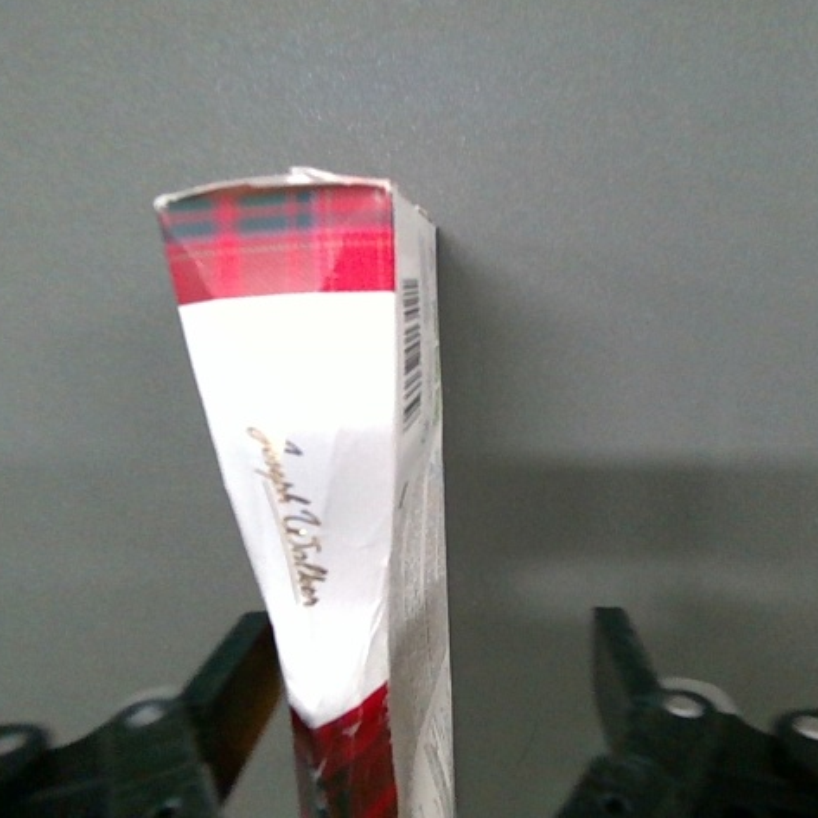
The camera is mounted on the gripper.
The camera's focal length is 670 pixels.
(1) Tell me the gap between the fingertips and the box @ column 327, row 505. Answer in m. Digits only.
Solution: 0.068
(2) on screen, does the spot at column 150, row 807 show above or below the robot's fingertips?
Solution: below
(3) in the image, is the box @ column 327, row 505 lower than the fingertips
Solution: no
